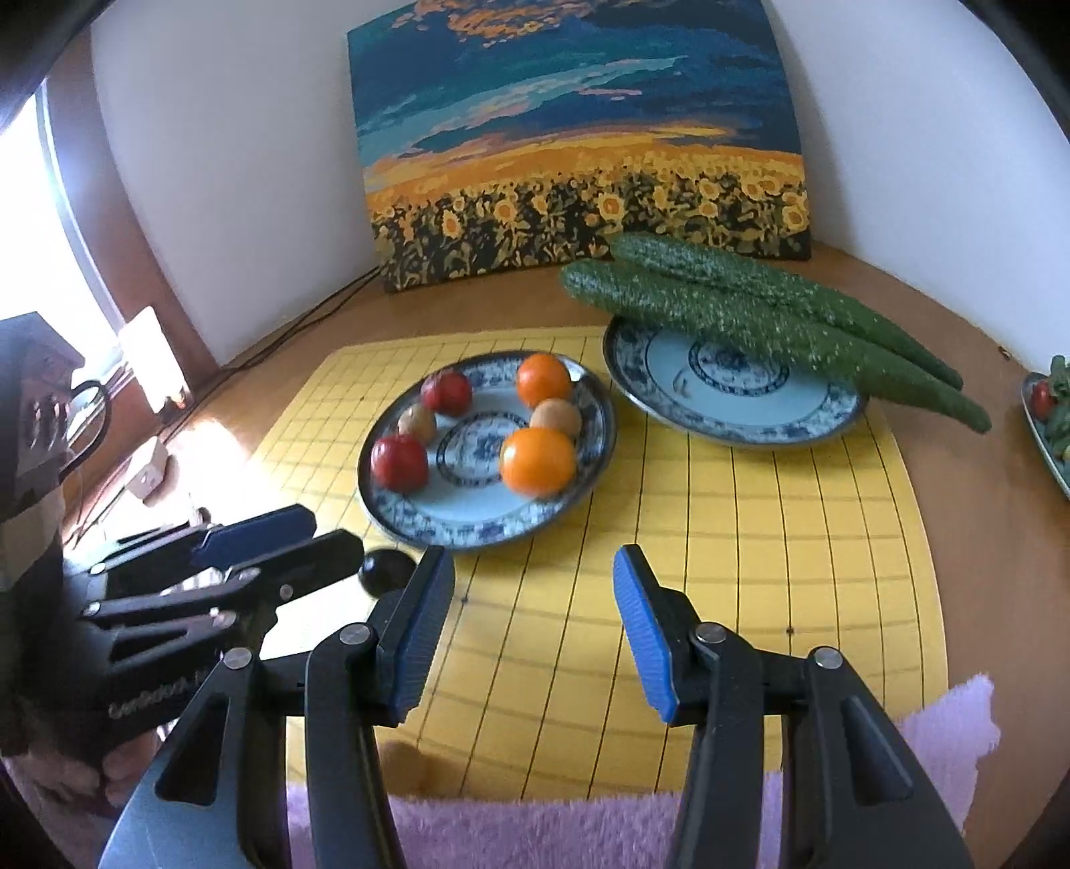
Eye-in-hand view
- Output the position of the sunflower painting relative to the camera: x, y, z in centimeters, axes x right, y up, z backward.
= -1.4, 32.7, -33.1
